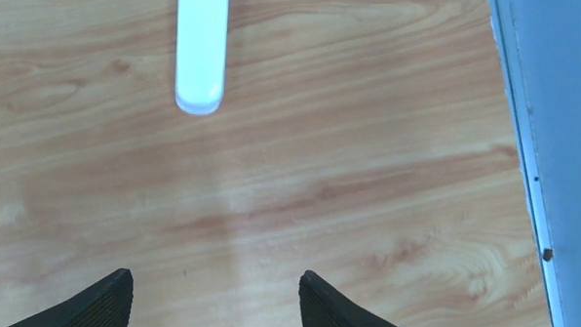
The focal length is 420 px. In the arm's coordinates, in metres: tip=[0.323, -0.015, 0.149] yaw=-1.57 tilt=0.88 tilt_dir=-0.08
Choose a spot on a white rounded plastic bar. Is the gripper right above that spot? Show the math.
White rounded plastic bar: pixel (208, 70)
Where the gripper would land: (203, 254)
Offset right in the picture ≈ 0.001 m
Offset up in the picture ≈ 0.107 m
Picture right, in the arm's axes = (cos(yaw), sin(yaw)) = (cos(-1.57), sin(-1.57)) = (0.001, -1.000)
Picture up, in the arm's axes = (-sin(yaw), cos(yaw)) = (1.000, 0.001)
Move = offset right × picture right + offset up × picture up = 0.001 × (0.001, -1.000) + 0.107 × (1.000, 0.001) = (0.107, -0.001) m
Target = tip + move = (0.323, -0.015) + (0.107, -0.001) = (0.430, -0.016) m
Distance to move = √(0.107² + (-0.001)²) = 0.107 m
Lined up (within 0.02 m)? 0.107 ≥ 0.02, so no
